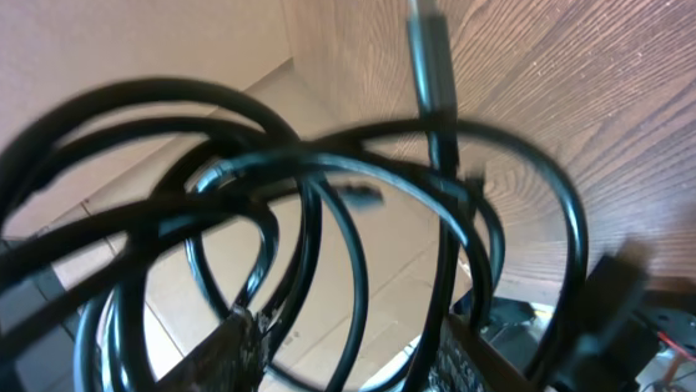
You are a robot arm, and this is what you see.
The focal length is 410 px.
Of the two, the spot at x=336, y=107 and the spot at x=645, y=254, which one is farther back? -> the spot at x=336, y=107
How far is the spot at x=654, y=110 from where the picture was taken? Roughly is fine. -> roughly 0.31 m
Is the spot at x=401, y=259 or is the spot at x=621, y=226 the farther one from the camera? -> the spot at x=401, y=259
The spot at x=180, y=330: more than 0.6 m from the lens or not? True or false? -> true
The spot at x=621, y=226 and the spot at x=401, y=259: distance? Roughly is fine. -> roughly 0.65 m
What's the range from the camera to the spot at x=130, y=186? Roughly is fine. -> roughly 1.05 m
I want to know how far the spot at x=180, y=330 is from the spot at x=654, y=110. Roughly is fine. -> roughly 1.04 m
